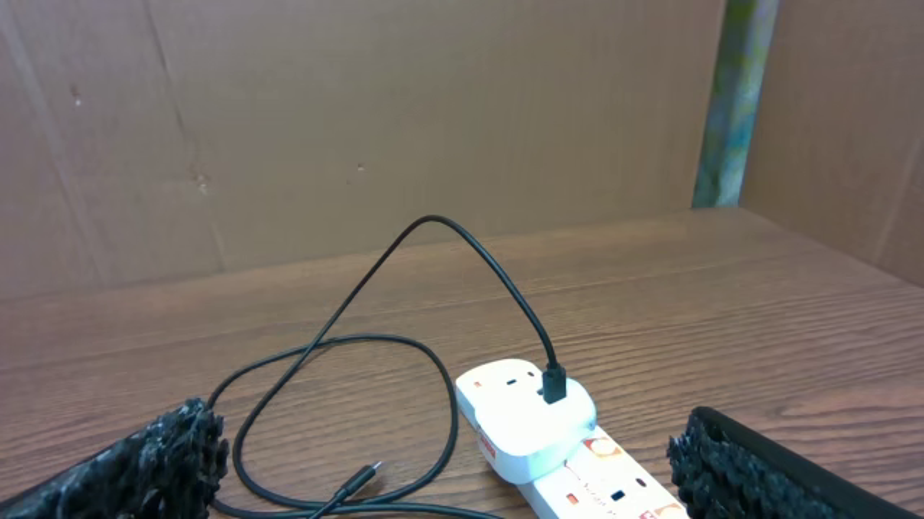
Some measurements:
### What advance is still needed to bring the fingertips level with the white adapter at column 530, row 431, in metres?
0.127 m

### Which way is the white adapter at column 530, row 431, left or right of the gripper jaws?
right

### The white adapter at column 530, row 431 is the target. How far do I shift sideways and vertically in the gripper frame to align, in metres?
0.040 m to the right / 0.127 m down

